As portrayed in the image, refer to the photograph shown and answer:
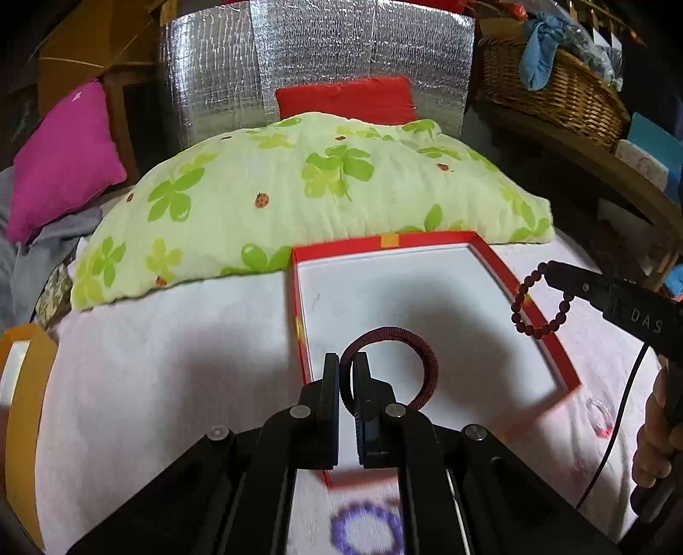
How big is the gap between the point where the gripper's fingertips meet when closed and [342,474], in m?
0.111

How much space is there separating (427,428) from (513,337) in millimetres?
255

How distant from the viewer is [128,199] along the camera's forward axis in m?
0.314

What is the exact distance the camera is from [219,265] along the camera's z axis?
0.988 feet

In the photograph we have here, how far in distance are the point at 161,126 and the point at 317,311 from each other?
877 millimetres

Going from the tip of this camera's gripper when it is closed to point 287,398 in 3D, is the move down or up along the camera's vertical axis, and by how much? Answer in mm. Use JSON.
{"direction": "down", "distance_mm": 58}

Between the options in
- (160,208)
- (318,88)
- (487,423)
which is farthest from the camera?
(318,88)

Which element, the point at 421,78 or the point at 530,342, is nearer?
the point at 530,342

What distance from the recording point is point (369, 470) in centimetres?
16.9

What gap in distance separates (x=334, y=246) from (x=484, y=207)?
236mm

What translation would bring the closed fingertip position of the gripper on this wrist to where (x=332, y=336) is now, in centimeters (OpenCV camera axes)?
(-0.8, 0.8, 12.7)

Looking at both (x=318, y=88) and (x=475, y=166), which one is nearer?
(x=475, y=166)

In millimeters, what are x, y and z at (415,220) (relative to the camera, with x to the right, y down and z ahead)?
(98, -96, 329)

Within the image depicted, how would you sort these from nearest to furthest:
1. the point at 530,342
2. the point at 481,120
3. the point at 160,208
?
the point at 530,342, the point at 160,208, the point at 481,120

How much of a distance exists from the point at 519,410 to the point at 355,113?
2.599ft

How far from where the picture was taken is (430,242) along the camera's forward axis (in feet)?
1.149

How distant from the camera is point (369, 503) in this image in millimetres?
151

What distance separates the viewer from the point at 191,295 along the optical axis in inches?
12.03

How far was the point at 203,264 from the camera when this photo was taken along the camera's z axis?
0.967 ft

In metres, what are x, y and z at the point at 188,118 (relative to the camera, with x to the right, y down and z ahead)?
(-0.502, -0.573, 0.611)

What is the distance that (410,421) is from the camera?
6.8cm

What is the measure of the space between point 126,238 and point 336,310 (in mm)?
320

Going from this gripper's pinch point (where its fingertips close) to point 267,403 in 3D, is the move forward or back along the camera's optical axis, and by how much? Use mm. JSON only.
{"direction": "forward", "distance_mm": 81}

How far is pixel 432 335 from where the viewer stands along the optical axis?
25.6 centimetres

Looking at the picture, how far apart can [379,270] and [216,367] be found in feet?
0.718

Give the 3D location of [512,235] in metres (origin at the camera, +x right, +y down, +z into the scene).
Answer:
(0.292, -0.098, 0.370)

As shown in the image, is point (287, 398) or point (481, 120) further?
point (481, 120)
